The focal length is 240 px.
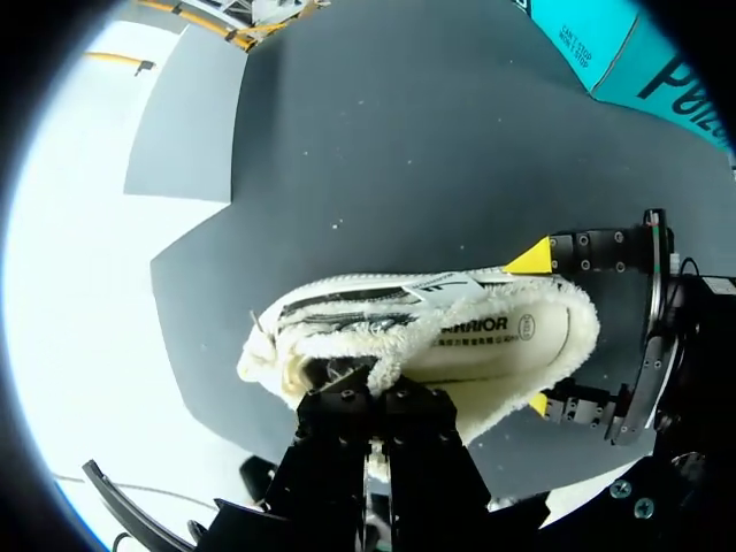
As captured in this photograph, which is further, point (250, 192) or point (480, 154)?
point (250, 192)

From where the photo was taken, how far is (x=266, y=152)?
213 mm

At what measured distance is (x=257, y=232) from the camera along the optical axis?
0.740ft

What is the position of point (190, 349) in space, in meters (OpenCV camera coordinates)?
(-0.314, 0.113, 0.316)

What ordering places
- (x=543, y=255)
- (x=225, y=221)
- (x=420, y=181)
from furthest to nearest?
(x=225, y=221) → (x=420, y=181) → (x=543, y=255)

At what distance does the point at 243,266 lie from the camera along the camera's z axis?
0.781 feet

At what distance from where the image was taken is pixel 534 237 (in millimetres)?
143

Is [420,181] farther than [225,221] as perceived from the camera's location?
No

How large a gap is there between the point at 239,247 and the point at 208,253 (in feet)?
0.234

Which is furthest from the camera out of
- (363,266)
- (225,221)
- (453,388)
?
(225,221)

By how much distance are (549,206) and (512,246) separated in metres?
0.043

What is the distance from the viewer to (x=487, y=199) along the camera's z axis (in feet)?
0.496

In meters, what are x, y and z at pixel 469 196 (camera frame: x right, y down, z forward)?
(0.067, -0.061, 0.155)

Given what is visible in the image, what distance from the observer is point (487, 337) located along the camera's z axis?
13.2cm

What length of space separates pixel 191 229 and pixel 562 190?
0.432m

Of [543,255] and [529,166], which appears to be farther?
[529,166]

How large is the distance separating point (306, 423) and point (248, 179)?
25.0cm

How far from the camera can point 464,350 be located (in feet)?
0.448

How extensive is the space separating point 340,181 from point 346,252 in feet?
0.197

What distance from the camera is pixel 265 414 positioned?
0.260 meters

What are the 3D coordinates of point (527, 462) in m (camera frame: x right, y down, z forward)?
(0.151, 0.178, 0.155)

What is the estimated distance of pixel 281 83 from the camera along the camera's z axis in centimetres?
20.0

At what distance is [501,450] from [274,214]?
314mm
